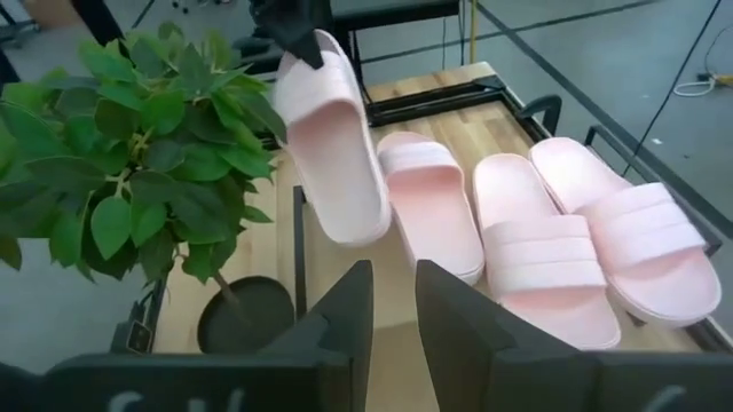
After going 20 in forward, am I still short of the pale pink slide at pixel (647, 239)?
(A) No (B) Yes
A
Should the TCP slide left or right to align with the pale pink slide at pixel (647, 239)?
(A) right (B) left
A
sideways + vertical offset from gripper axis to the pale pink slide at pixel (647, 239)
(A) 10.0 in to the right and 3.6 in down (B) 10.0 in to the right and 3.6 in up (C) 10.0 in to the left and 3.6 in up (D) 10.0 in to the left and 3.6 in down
A
